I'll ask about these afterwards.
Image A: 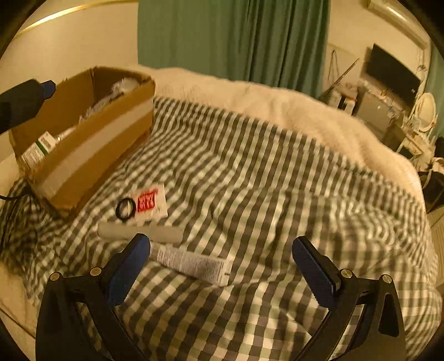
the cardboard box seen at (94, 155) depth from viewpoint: 199 mm.
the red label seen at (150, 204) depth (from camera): 224 mm.
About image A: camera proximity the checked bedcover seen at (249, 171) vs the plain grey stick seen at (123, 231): The plain grey stick.
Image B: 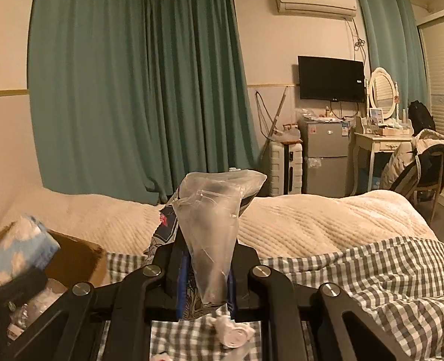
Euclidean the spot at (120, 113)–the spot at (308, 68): 1714 mm.
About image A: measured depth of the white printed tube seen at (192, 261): 177 mm.
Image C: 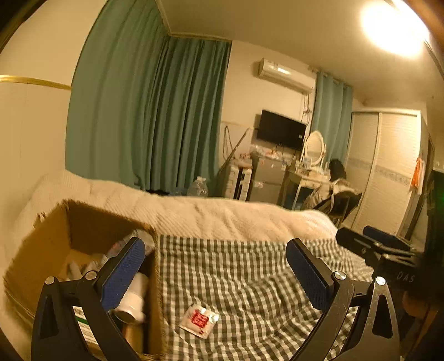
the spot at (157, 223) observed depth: 475 mm.
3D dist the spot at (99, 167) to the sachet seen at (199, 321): 1255 mm.
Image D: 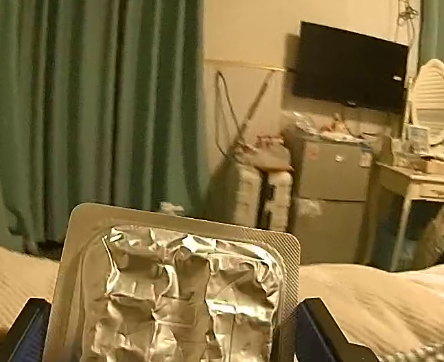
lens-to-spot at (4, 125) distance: 1735 mm.
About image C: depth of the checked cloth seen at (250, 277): 404 mm.
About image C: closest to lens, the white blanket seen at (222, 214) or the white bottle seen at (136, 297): The white bottle.
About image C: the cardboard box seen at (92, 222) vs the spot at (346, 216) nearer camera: The cardboard box seen at (92, 222).
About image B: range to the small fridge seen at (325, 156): 1817 mm.
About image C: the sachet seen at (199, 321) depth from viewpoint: 262 mm.
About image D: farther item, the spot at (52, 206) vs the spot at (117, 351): The spot at (52, 206).
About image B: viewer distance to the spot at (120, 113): 1516 mm.
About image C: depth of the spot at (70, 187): 513 mm.
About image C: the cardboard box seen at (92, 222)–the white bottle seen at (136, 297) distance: 197 mm.
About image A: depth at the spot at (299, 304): 115 mm.
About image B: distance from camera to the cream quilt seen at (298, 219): 488 mm.
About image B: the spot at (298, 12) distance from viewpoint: 1747 mm.
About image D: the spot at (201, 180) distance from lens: 2321 mm.
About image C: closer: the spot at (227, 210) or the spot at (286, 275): The spot at (286, 275).
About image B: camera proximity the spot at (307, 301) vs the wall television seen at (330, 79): The spot at (307, 301).
